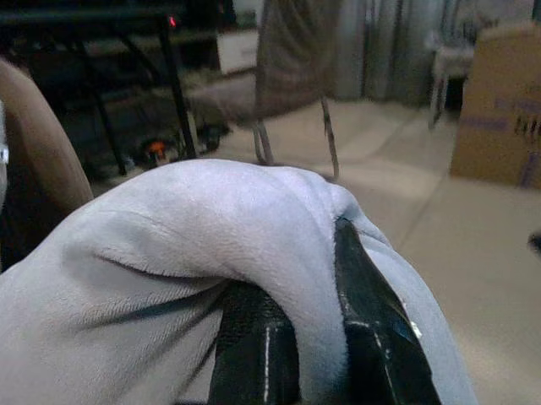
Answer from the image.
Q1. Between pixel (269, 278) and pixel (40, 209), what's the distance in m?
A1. Approximately 0.399 m.

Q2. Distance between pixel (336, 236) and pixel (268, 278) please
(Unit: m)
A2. 0.021 m or so.

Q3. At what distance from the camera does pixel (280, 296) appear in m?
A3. Its depth is about 0.060 m.

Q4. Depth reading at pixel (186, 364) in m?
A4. Around 0.080 m.

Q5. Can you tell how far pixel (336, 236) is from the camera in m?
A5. The camera is 0.075 m from pixel (336, 236).

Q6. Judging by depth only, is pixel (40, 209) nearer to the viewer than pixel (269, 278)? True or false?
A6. False.

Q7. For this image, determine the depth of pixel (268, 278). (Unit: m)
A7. Roughly 0.061 m from the viewpoint.

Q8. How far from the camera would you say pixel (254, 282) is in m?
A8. 0.064 m.

